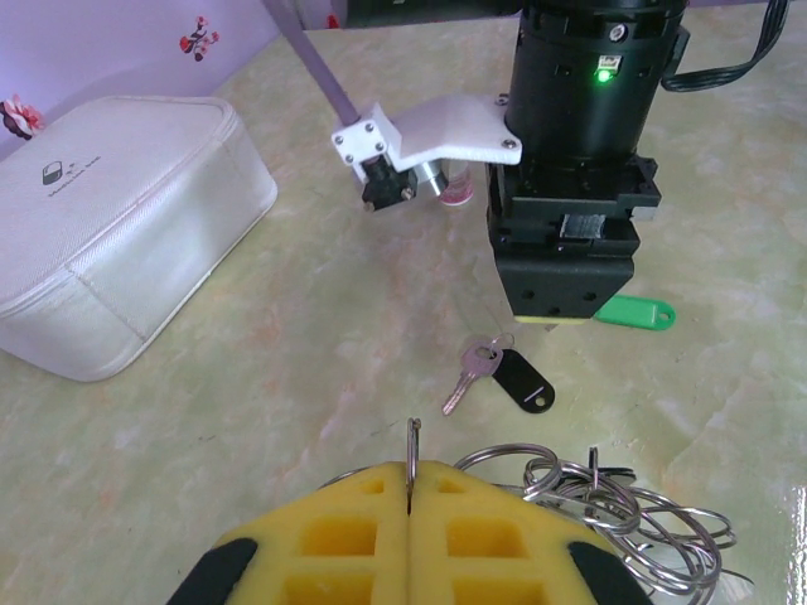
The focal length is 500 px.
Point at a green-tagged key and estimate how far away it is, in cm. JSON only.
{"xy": [634, 311], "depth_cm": 30.2}
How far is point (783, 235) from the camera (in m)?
0.317
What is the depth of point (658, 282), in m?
0.317
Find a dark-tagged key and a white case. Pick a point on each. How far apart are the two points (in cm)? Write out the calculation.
Dark-tagged key: pixel (517, 377), depth: about 29.4 cm
White case: pixel (135, 192), depth: about 37.1 cm
Difference across the image: about 29.9 cm
Depth difference = 37.1 - 29.4 = 7.7 cm
Distance = sqrt(difference across the image^2 + depth difference^2) = sqrt(29.9^2 + 7.7^2) = 30.9 cm
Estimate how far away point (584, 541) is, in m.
0.064
